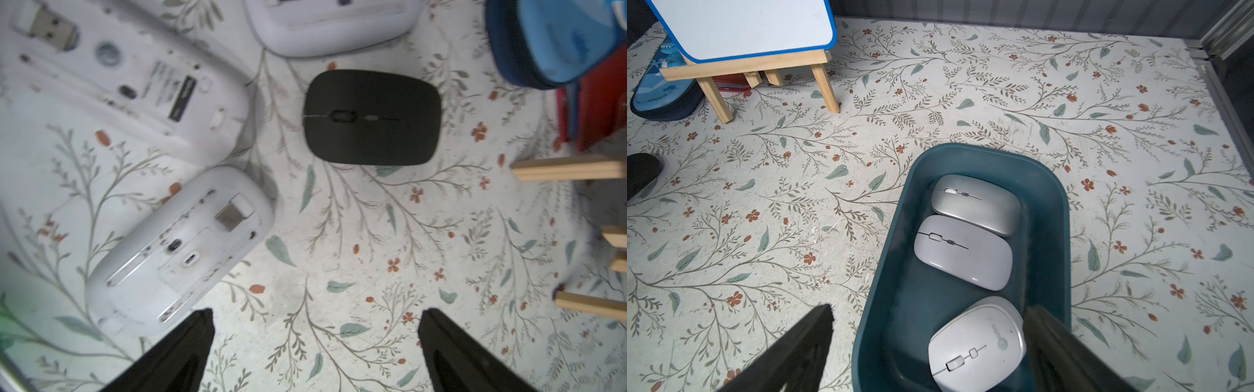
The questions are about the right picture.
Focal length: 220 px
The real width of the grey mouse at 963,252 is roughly 0.06m.
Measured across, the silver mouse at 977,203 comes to 0.05m.
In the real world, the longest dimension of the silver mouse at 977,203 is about 0.11m.
